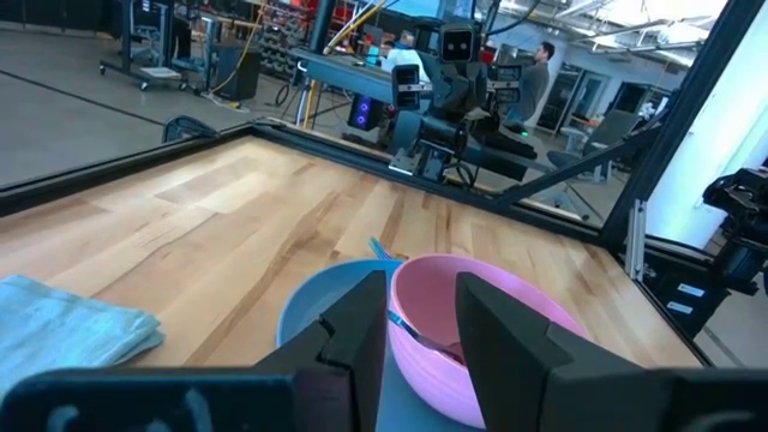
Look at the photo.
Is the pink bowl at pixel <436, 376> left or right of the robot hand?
right

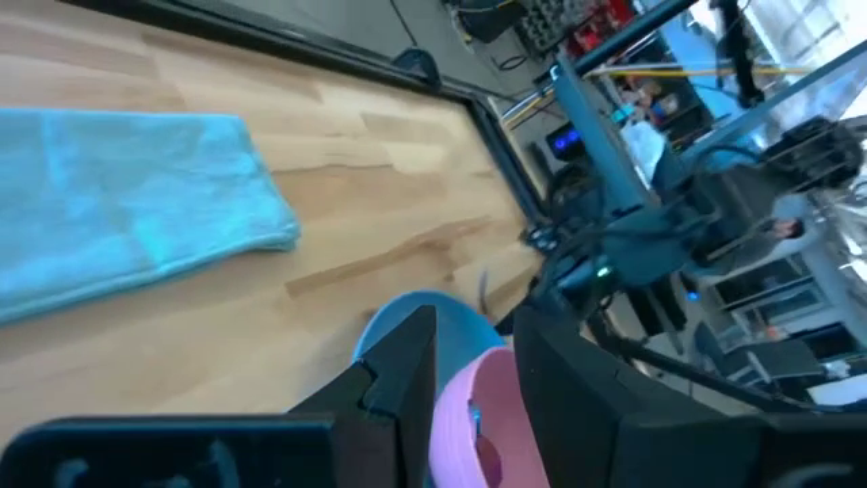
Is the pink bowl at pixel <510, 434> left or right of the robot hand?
right

